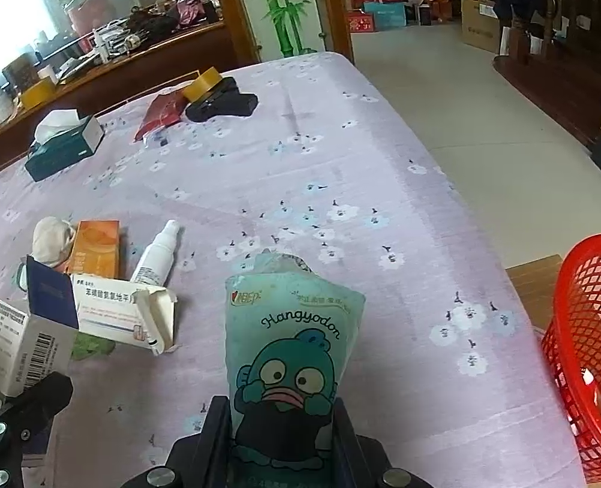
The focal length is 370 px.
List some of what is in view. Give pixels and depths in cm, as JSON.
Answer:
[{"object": "teal Hangyodon pouch", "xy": [288, 352], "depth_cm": 9.9}]

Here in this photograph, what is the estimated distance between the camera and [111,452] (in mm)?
212

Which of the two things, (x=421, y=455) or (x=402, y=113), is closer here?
(x=421, y=455)

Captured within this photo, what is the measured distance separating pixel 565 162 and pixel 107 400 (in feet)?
6.96

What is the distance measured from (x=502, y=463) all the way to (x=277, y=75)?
66.5 cm

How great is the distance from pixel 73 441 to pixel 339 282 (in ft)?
0.83

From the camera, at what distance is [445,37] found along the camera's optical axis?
10.176ft

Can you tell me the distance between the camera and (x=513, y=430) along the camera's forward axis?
175 mm

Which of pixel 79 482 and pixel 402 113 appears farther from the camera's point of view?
pixel 402 113

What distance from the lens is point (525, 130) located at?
1.78 metres

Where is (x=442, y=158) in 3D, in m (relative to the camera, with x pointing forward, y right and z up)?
(1.663, 0.682, 0.432)

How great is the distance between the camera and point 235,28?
0.82 metres

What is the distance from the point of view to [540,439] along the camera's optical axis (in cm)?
16.7

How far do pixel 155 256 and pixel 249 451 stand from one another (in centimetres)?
25.5

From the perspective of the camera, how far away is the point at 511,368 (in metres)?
0.20

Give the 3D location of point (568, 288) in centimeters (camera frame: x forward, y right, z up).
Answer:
(21.2, 19.3, -2.1)

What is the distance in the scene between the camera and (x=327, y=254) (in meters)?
0.30

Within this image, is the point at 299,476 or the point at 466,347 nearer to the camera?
the point at 299,476
